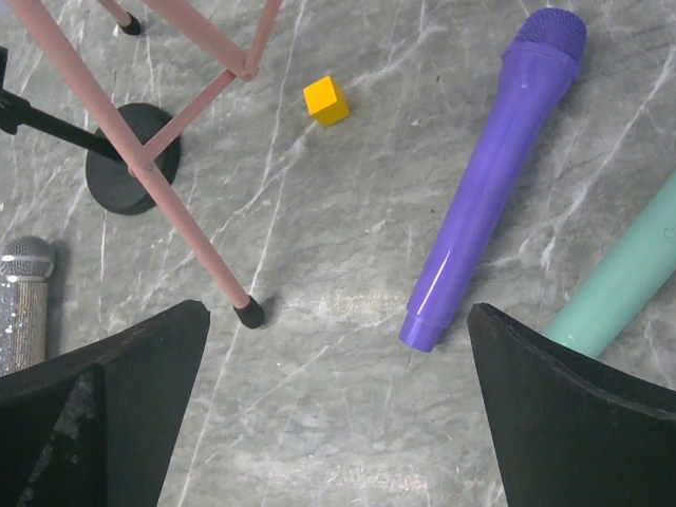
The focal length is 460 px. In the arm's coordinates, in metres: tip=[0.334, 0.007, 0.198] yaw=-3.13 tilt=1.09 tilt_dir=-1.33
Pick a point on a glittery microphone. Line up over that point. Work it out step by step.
Glittery microphone: at (25, 264)
Spot straight below the gripper: (448, 320)
Gap right in the picture ~ -0.416 m
Gap up in the picture ~ 0.058 m
Picture right, in the arm's axes = (cos(yaw), sin(yaw)) = (cos(-3.13), sin(-3.13)) = (-1.000, -0.012)
Picture up, in the arm's axes = (-sin(yaw), cos(yaw)) = (0.012, -1.000)
Move = gap right * picture right + gap up * picture up = -0.416 * (-1.000, -0.012) + 0.058 * (0.012, -1.000) = (0.417, -0.053) m
New position = tip + move = (0.334, 0.007) + (0.417, -0.053) = (0.751, -0.046) m
Distance to move = sqrt(0.417**2 + (-0.053)**2) = 0.420 m
Lined up before moving (within 0.02 m)? 0.420 >= 0.02, so no
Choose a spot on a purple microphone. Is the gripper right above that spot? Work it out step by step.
Purple microphone: at (541, 57)
Spot straight below the gripper: (448, 320)
Gap right in the picture ~ 0.068 m
Gap up in the picture ~ 0.157 m
Picture right, in the arm's axes = (cos(yaw), sin(yaw)) = (cos(-3.13), sin(-3.13)) = (-1.000, -0.012)
Picture up, in the arm's axes = (-sin(yaw), cos(yaw)) = (0.012, -1.000)
Move = gap right * picture right + gap up * picture up = 0.068 * (-1.000, -0.012) + 0.157 * (0.012, -1.000) = (-0.066, -0.158) m
New position = tip + move = (0.334, 0.007) + (-0.066, -0.158) = (0.268, -0.151) m
Distance to move = sqrt((-0.066)**2 + (-0.158)**2) = 0.171 m
Lined up (within 0.02 m)? 0.171 >= 0.02, so no
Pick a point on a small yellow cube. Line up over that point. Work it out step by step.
Small yellow cube: at (326, 102)
Spot straight below the gripper: (448, 320)
Gap right in the picture ~ -0.087 m
Gap up in the picture ~ 0.168 m
Picture right, in the arm's axes = (cos(yaw), sin(yaw)) = (cos(-3.13), sin(-3.13)) = (-1.000, -0.012)
Picture up, in the arm's axes = (-sin(yaw), cos(yaw)) = (0.012, -1.000)
Move = gap right * picture right + gap up * picture up = -0.087 * (-1.000, -0.012) + 0.168 * (0.012, -1.000) = (0.089, -0.167) m
New position = tip + move = (0.334, 0.007) + (0.089, -0.167) = (0.423, -0.160) m
Distance to move = sqrt(0.089**2 + (-0.167)**2) = 0.189 m
Lined up before moving (within 0.02 m)? 0.189 >= 0.02, so no
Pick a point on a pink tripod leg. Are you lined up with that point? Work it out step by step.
Pink tripod leg: at (125, 137)
Spot straight below the gripper: (448, 320)
Gap right in the picture ~ -0.152 m
Gap up in the picture ~ 0.101 m
Picture right, in the arm's axes = (cos(yaw), sin(yaw)) = (cos(-3.13), sin(-3.13)) = (-1.000, -0.012)
Picture up, in the arm's axes = (-sin(yaw), cos(yaw)) = (0.012, -1.000)
Move = gap right * picture right + gap up * picture up = -0.152 * (-1.000, -0.012) + 0.101 * (0.012, -1.000) = (0.153, -0.099) m
New position = tip + move = (0.334, 0.007) + (0.153, -0.099) = (0.487, -0.092) m
Distance to move = sqrt(0.153**2 + (-0.099)**2) = 0.182 m
Lined up (within 0.02 m)? 0.182 >= 0.02, so no
